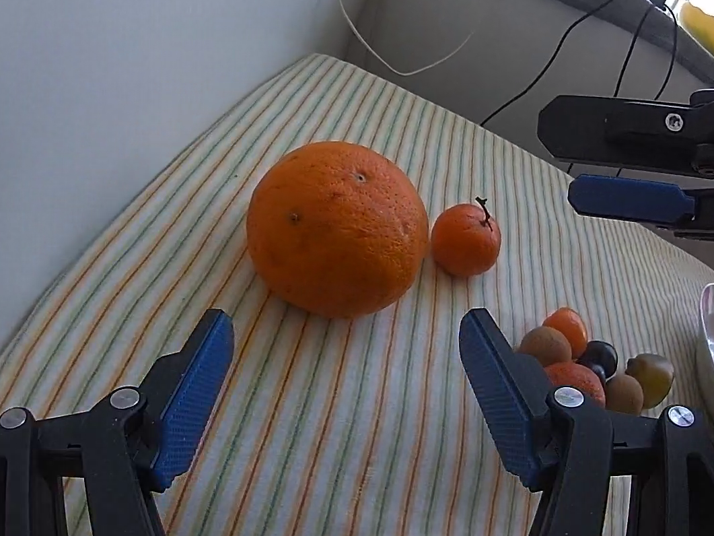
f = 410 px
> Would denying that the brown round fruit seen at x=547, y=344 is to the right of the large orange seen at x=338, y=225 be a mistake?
yes
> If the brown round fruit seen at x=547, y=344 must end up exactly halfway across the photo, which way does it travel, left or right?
left
